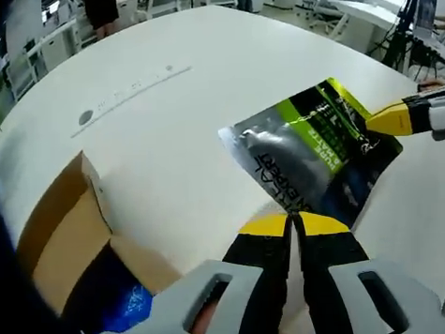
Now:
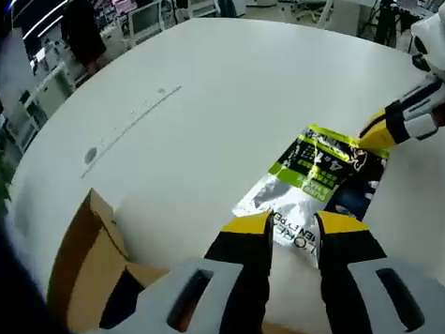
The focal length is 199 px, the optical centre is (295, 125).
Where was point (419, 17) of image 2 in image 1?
[431, 47]
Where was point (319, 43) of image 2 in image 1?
[332, 55]
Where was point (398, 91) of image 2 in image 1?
hidden
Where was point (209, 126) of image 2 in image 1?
[213, 112]
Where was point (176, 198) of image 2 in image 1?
[169, 176]
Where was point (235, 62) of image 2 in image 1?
[248, 56]
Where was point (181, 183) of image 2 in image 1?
[176, 162]
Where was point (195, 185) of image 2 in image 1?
[190, 167]
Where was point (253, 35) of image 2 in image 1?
[269, 33]
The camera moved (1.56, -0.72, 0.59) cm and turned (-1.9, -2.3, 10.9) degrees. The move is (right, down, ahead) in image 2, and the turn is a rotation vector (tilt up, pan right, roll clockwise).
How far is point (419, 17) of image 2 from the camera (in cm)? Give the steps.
Same point in image 1: (431, 47)
Lens distortion: too large to triangulate
Depth by eye ≈ 52.0 cm
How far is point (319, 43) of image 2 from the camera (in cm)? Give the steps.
Same point in image 1: (332, 55)
Lens distortion: too large to triangulate
Depth by eye ≈ 49.7 cm
